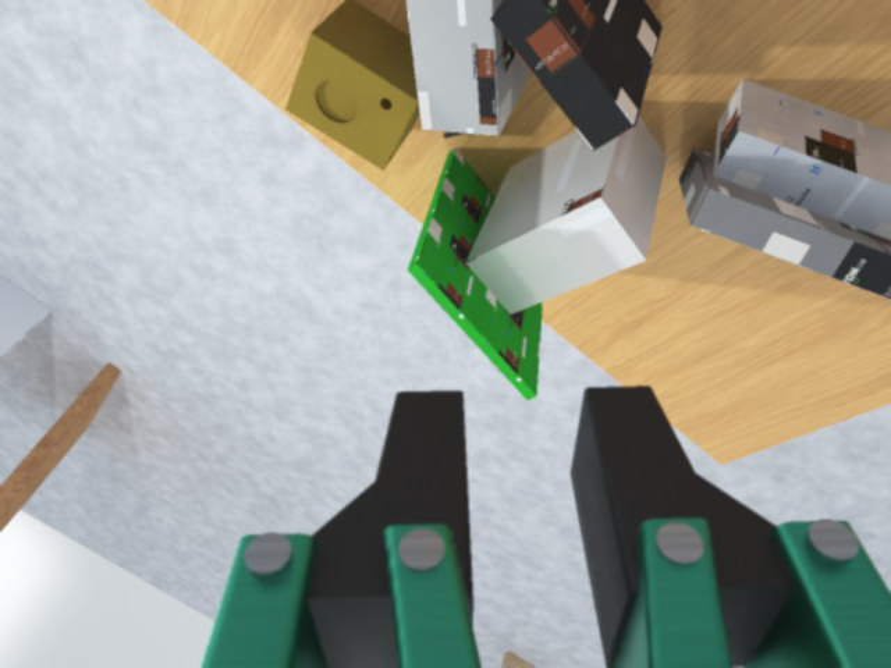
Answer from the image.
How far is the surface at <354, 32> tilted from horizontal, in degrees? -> 90°.
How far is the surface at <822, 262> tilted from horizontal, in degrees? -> 19°.
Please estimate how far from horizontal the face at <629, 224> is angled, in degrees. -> 89°.
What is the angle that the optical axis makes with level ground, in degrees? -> 41°.
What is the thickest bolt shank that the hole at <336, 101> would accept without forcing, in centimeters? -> 3 centimetres.
